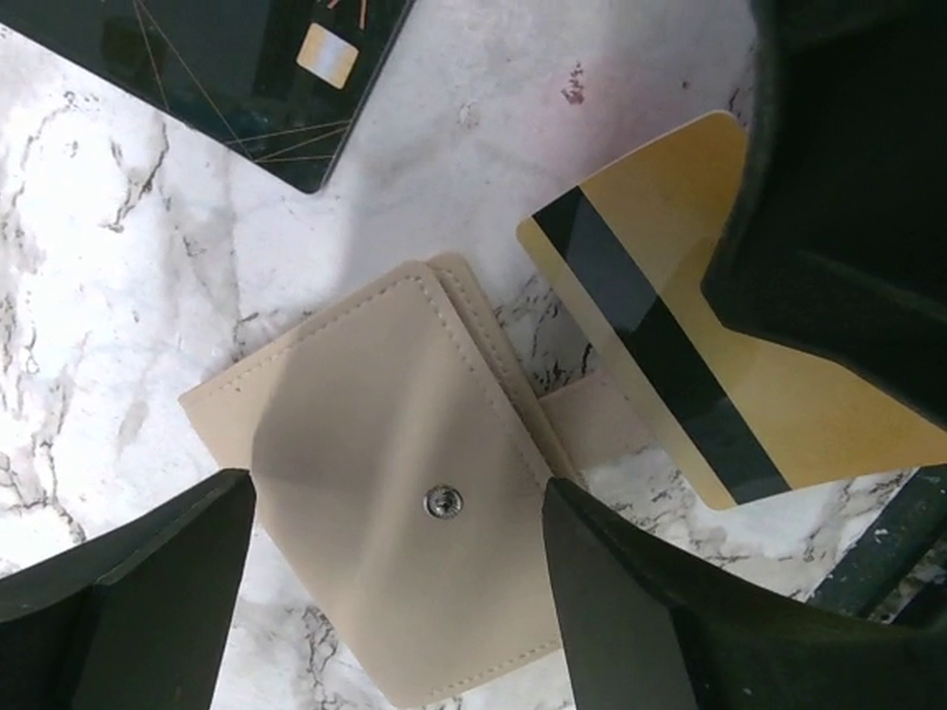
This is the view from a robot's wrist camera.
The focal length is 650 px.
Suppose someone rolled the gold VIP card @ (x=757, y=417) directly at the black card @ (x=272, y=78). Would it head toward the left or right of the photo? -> Left.
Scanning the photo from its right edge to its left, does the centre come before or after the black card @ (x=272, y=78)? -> Before.
